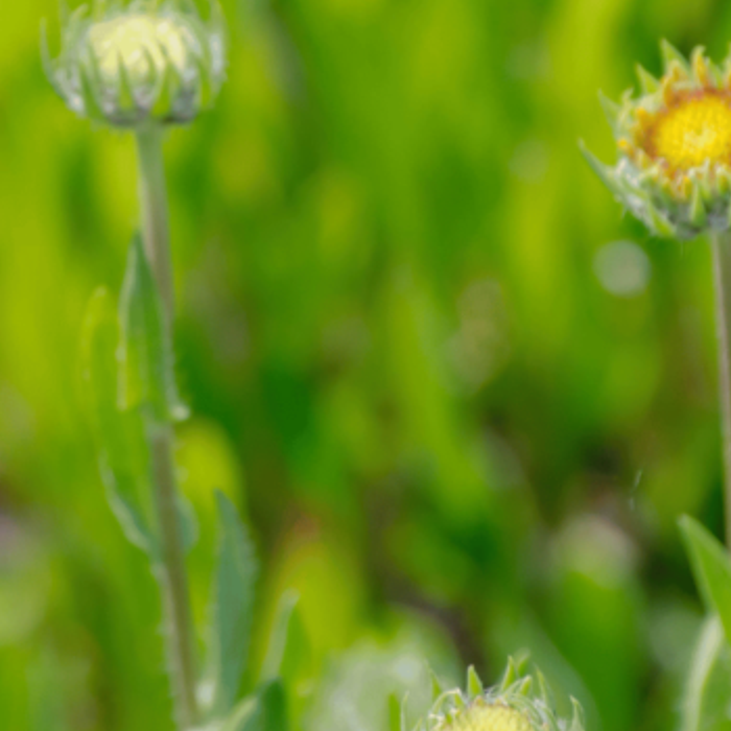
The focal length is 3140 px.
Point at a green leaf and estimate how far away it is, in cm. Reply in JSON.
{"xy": [115, 429], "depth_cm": 33.4}
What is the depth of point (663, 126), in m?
0.331
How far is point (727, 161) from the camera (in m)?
0.324
